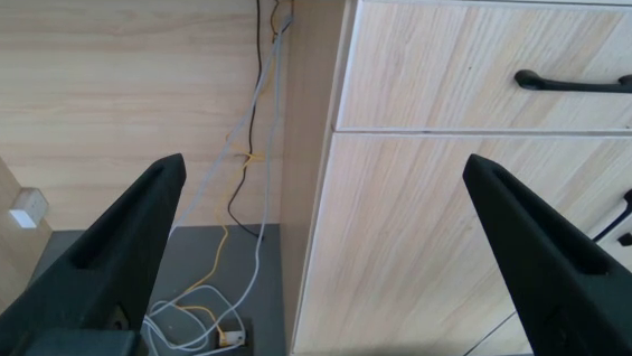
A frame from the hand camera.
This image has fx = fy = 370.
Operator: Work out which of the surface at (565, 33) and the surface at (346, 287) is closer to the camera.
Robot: the surface at (565, 33)
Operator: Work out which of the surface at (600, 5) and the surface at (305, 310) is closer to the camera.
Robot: the surface at (600, 5)
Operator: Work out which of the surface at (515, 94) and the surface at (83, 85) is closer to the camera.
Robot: the surface at (515, 94)
